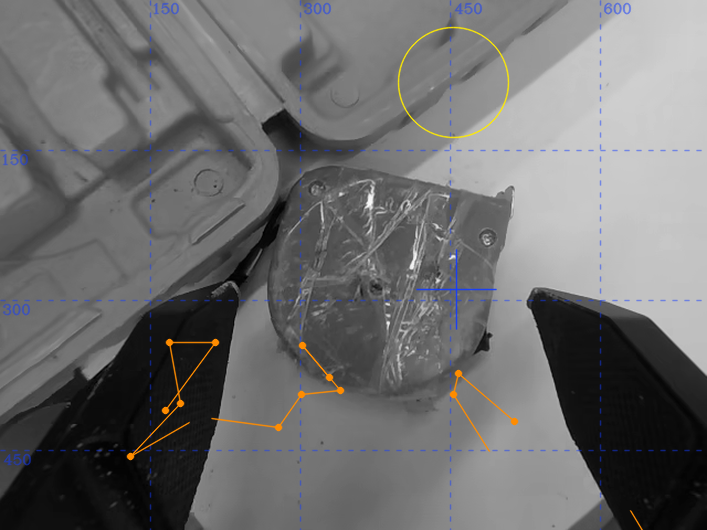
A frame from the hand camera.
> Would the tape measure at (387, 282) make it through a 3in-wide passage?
Yep
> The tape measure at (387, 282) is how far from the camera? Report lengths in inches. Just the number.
4.2
